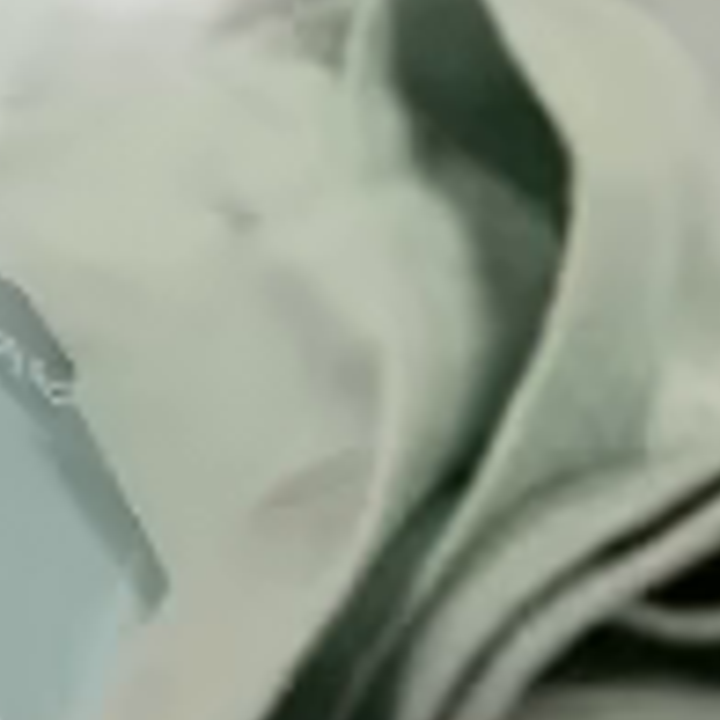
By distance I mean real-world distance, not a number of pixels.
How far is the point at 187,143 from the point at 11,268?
0.226ft

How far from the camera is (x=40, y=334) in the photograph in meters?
0.501

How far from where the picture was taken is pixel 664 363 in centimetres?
41.2

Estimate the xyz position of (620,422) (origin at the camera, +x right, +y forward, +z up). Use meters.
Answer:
(0.059, 0.405, -0.015)

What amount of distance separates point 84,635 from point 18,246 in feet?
0.397

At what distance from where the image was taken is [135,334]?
0.474 m

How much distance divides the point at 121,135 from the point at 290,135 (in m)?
0.057

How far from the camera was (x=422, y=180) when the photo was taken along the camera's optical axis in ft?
1.477

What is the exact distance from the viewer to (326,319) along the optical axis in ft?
1.445

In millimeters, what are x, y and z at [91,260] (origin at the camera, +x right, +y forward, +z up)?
(-77, 488, 29)

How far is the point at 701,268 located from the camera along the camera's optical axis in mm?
417

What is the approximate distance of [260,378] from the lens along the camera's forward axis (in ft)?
1.474

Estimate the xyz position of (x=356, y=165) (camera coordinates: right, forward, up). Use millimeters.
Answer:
(-2, 457, 51)

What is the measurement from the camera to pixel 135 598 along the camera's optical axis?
470 millimetres

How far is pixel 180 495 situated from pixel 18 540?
6.5 cm

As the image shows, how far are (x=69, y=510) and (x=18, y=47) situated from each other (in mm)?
148

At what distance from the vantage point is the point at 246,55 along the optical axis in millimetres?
487

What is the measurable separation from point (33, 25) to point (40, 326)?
9.5cm
